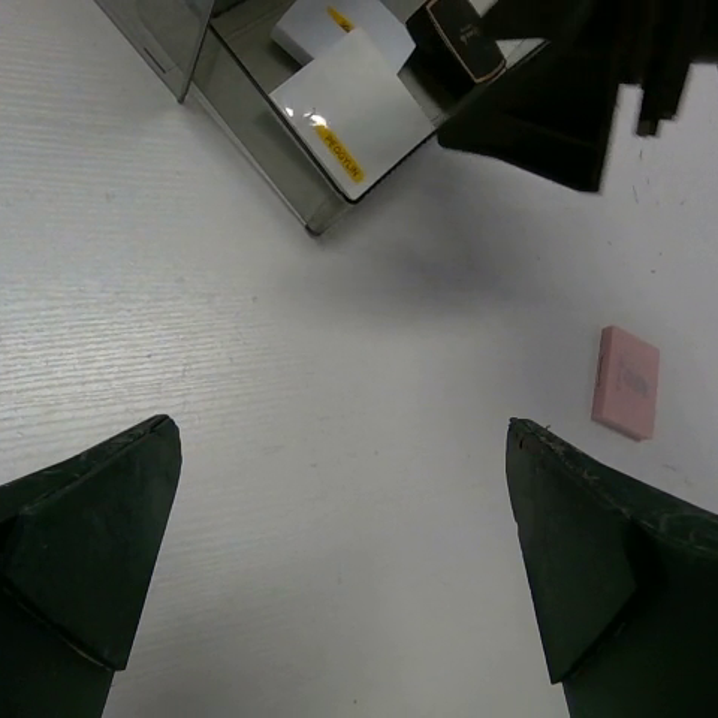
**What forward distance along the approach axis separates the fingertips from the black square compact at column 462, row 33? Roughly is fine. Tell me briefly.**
Approximately 34 cm.

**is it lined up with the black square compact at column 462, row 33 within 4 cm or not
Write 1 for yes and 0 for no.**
0

